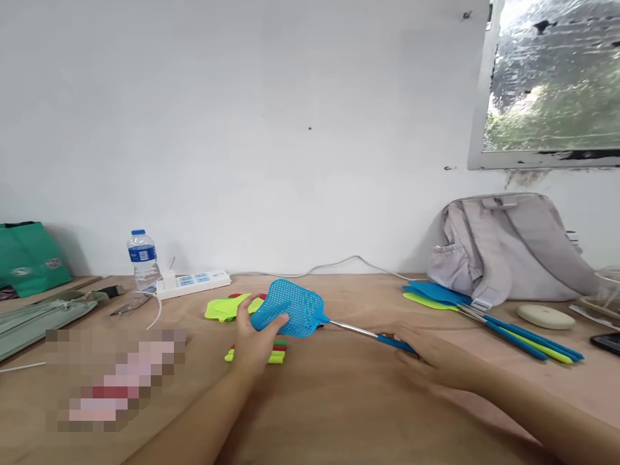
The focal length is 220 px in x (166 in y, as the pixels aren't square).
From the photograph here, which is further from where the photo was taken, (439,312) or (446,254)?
(446,254)

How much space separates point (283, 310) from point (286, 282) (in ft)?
0.19

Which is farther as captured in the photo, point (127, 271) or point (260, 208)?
point (127, 271)

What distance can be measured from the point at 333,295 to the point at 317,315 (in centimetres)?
24.6

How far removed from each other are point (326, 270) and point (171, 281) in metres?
0.46

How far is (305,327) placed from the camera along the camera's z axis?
13.87 inches

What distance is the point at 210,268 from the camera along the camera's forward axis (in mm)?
747

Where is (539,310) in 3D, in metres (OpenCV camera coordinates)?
(0.466, 0.210, 0.507)

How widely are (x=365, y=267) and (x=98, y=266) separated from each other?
3.140 ft

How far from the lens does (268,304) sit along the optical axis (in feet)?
1.18

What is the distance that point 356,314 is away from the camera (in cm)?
51.6

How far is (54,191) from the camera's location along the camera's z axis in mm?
682

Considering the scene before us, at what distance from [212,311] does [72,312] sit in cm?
31.7

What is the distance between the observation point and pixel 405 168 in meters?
0.68

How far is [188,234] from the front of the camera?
2.321 feet

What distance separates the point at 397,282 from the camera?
0.69 meters

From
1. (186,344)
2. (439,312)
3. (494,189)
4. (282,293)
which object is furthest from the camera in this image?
(494,189)

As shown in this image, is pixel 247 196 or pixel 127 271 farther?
pixel 127 271

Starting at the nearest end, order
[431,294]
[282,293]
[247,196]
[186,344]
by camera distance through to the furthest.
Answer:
1. [282,293]
2. [186,344]
3. [431,294]
4. [247,196]

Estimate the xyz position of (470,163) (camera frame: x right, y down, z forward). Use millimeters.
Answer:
(490, -279, 722)

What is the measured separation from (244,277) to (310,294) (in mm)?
409

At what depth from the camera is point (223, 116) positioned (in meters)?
0.59

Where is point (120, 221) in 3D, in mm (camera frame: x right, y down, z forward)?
(-657, -49, 722)
